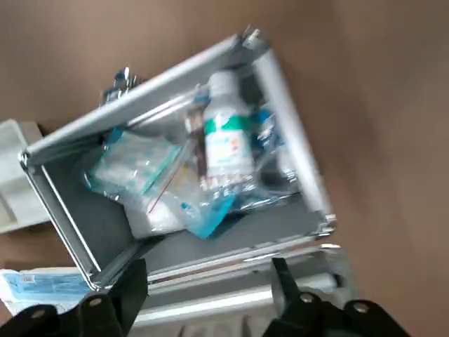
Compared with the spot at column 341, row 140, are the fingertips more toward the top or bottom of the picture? bottom
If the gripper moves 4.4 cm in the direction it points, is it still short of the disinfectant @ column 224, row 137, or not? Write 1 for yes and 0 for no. 1
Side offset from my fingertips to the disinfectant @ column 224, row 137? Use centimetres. 0.8 cm to the right
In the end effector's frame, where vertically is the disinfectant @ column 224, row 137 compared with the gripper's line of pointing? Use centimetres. 7.3 cm up
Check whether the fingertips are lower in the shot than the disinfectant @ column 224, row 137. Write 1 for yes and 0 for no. 1
